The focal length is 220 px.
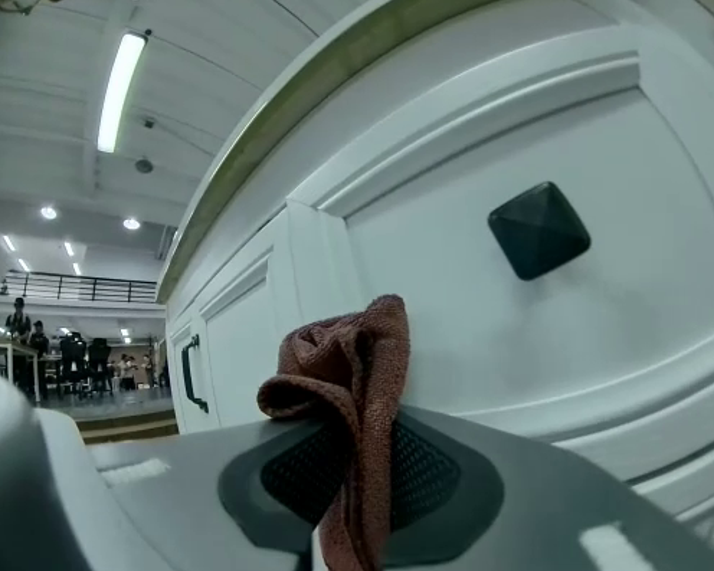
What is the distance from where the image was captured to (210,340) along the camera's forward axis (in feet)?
0.948

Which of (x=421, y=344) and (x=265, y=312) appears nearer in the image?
(x=421, y=344)

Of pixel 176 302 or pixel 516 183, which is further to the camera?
pixel 176 302

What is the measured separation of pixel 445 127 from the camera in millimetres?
96

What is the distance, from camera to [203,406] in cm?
28.2

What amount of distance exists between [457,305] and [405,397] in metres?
0.056

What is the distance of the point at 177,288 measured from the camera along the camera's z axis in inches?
17.60

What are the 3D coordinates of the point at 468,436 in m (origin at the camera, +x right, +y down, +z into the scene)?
(0.038, 0.052, 0.060)

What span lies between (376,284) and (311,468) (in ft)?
0.306

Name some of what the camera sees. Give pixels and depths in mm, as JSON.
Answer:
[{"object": "cloth", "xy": [353, 399], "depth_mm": 87}, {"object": "black drawer knob", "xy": [540, 229], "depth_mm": 62}]

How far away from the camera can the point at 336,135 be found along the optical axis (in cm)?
15.8

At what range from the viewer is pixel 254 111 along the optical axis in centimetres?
19.2

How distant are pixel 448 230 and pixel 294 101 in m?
0.203

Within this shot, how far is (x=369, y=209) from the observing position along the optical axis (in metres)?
0.129

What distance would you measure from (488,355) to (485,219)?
0.063 m

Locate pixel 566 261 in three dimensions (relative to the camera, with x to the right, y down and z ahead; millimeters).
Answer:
(73, -10, 57)

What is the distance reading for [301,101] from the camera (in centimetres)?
17.8
